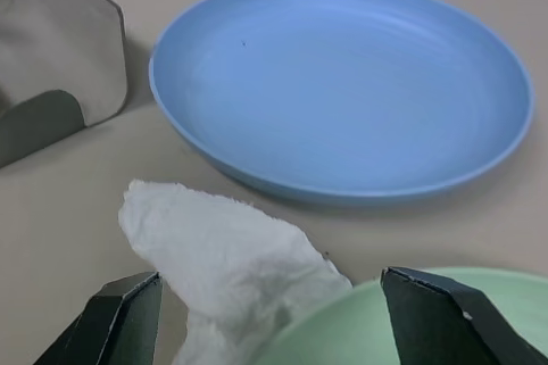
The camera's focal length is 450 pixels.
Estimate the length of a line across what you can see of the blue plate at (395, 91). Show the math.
Physical size ≈ 18.5 cm
Edges: (152, 91), (533, 91)
Apparent size = 533 - 152 = 381 px
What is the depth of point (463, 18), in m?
0.257
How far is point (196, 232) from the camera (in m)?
0.140
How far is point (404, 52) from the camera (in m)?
0.267
